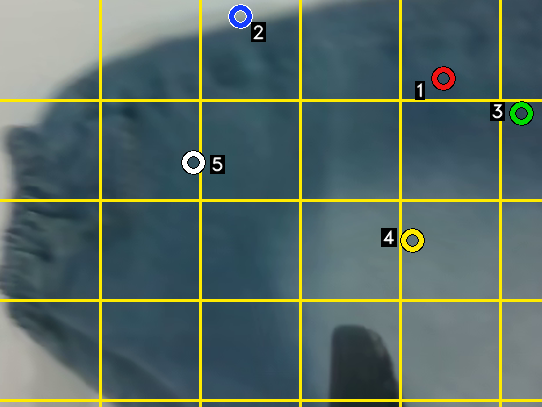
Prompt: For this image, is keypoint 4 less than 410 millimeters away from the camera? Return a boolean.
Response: true

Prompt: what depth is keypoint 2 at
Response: 377 millimeters

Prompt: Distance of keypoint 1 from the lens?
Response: 283 millimeters

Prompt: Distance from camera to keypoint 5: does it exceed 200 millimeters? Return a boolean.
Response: true

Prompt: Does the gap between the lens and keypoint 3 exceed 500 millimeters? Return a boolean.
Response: false

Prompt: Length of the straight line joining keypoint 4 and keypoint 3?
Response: 67 millimeters

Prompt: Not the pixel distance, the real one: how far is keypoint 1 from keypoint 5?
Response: 156 millimeters

